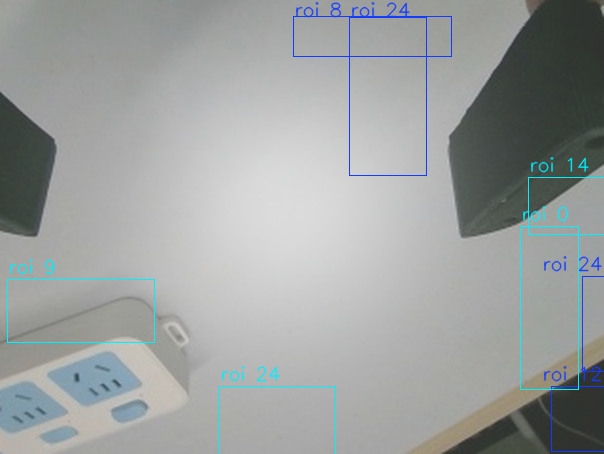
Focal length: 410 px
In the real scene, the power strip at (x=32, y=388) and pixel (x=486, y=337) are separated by 0.300 m, point to point.
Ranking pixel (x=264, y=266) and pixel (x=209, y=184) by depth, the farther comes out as pixel (x=264, y=266).
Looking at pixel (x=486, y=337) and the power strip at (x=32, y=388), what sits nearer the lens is the power strip at (x=32, y=388).
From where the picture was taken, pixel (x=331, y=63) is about 0.170 m away.
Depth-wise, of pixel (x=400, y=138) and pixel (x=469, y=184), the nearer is pixel (x=469, y=184).
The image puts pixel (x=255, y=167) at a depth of 0.189 m.
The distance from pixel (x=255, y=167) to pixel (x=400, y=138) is 0.072 m.
